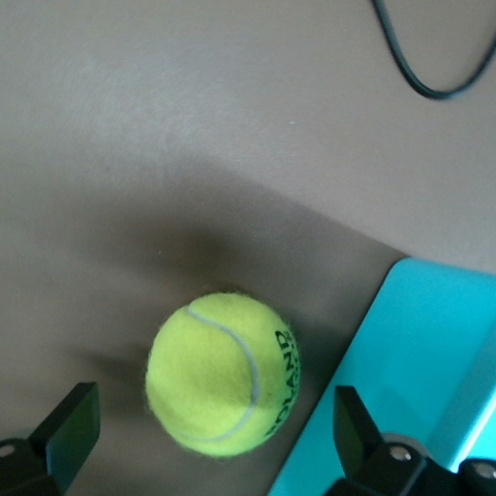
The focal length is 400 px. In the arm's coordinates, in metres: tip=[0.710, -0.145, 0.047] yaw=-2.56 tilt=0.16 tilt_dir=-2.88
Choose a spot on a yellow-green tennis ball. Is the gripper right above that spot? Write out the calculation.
Yellow-green tennis ball: at (221, 379)
Going straight down, the gripper lands at: (220, 395)
Error right in the picture ≈ 0.000 m
Error up in the picture ≈ 0.014 m
Picture right, in the arm's axes = (cos(yaw), sin(yaw)) = (cos(-2.56), sin(-2.56)) = (-0.836, -0.549)
Picture up, in the arm's axes = (-sin(yaw), cos(yaw)) = (0.549, -0.836)
Move = error right × picture right + error up × picture up = 0.000 × (-0.836, -0.549) + 0.014 × (0.549, -0.836) = (0.008, -0.012) m
Goal = tip + move = (0.710, -0.145) + (0.008, -0.012) = (0.718, -0.157) m
Distance to move = √(0.008² + (-0.012)²) = 0.014 m
Lined up (within 0.02 m)? 0.014 < 0.02, so yes
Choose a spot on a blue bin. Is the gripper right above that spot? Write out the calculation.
Blue bin: at (458, 362)
Going straight down, the gripper lands at: (220, 395)
Error right in the picture ≈ 0.081 m
Error up in the picture ≈ 0.023 m
Picture right, in the arm's axes = (cos(yaw), sin(yaw)) = (cos(-2.56), sin(-2.56)) = (-0.836, -0.549)
Picture up, in the arm's axes = (-sin(yaw), cos(yaw)) = (0.549, -0.836)
Move = error right × picture right + error up × picture up = 0.081 × (-0.836, -0.549) + 0.023 × (0.549, -0.836) = (-0.055, -0.064) m
Goal = tip + move = (0.710, -0.145) + (-0.055, -0.064) = (0.655, -0.209) m
Distance to move = √((-0.055)² + (-0.064)²) = 0.084 m
Lined up (within 0.02 m)? 0.084 ≥ 0.02, so no
